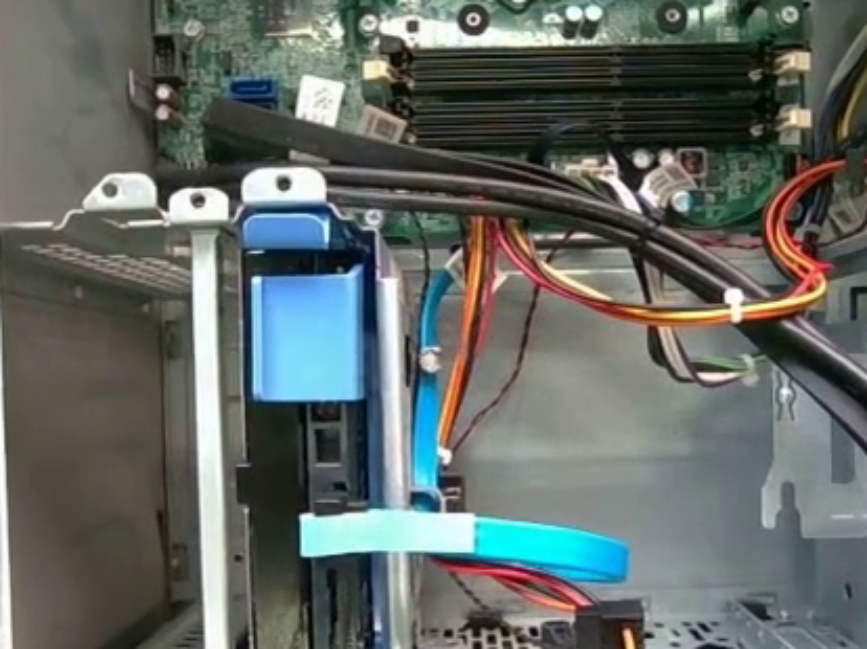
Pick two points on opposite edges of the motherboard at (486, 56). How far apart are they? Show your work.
Actual span ≈ 23.5 cm
Opposite edges: (156, 56), (803, 56)
Span in pixels = 803 − 156 = 647 px
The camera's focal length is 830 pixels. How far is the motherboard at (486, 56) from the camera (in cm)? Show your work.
Distance = focal length × actual span / span in pixels = 830 × 23.5 / 647 = 30.1 cm
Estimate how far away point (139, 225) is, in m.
0.18
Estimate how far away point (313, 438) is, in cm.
17.7
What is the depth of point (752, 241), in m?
0.32
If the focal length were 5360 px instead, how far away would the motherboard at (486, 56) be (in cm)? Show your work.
Distance = focal length × actual span / span in pixels = 5360 × 23.5 / 647 = 194.7 cm
